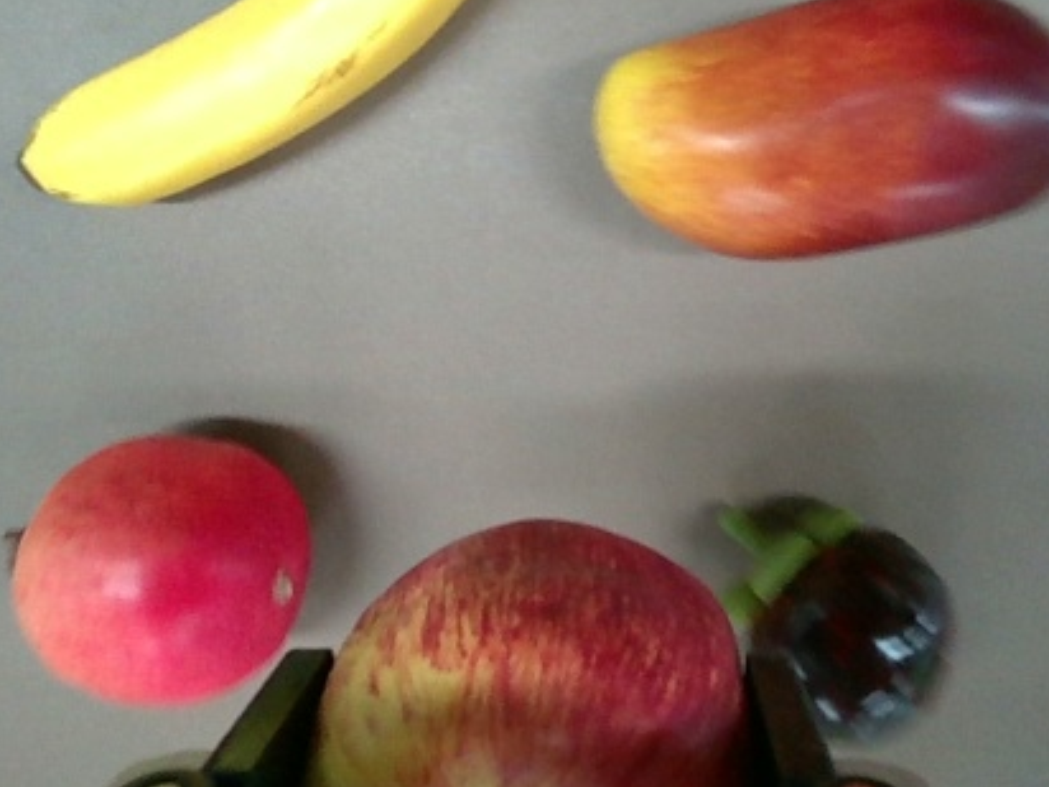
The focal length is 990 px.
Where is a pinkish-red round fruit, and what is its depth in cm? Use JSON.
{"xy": [164, 553], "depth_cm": 25.7}
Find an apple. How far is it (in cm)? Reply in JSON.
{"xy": [525, 775], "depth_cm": 12.2}
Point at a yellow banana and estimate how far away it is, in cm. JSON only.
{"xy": [243, 82], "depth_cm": 25.5}
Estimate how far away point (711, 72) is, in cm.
23.8
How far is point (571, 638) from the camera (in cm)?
13.2
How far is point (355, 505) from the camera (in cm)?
32.0
